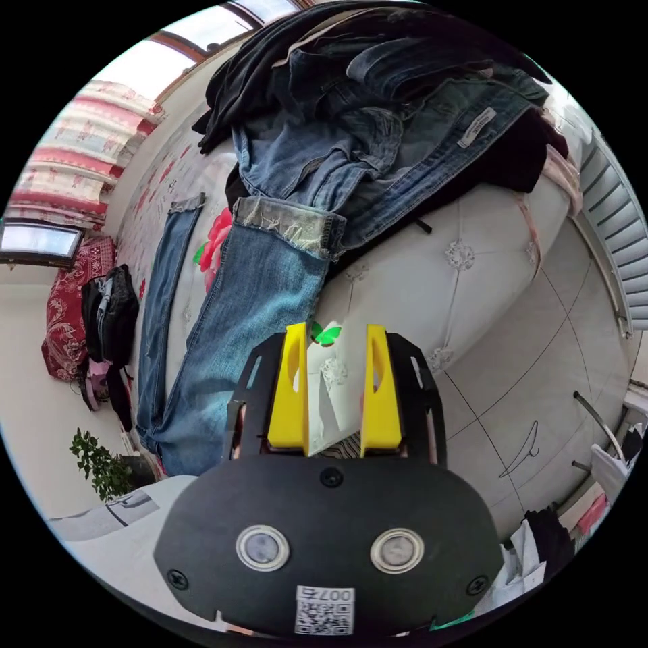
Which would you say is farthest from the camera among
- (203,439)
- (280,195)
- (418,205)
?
(203,439)

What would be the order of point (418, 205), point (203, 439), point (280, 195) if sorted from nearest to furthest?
point (418, 205)
point (280, 195)
point (203, 439)

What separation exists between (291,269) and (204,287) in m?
0.280

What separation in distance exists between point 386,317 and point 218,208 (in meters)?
0.511

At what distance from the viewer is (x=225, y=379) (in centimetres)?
35.1

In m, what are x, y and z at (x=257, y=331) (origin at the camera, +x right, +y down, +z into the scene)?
(-0.114, 0.000, 0.310)

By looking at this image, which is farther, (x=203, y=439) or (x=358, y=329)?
(x=203, y=439)

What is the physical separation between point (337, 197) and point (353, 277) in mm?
112

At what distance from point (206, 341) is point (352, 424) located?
1.178 ft

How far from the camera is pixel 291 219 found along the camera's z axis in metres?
0.239

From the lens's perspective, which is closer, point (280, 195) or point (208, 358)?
point (280, 195)

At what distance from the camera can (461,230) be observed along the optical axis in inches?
7.88

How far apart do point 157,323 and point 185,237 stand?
0.984 ft

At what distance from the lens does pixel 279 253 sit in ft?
0.912

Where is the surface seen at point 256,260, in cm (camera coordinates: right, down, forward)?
(-12.0, -12.5, 30.6)

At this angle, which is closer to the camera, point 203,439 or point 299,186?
point 299,186

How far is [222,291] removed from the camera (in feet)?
1.173

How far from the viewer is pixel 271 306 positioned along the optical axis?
0.968 ft

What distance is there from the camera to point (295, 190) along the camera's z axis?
270 mm

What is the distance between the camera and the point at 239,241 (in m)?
0.309

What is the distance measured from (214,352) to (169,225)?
0.567 metres

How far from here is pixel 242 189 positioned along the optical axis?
340 mm

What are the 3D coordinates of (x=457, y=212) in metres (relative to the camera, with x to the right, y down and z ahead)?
(0.193, -0.170, 0.200)
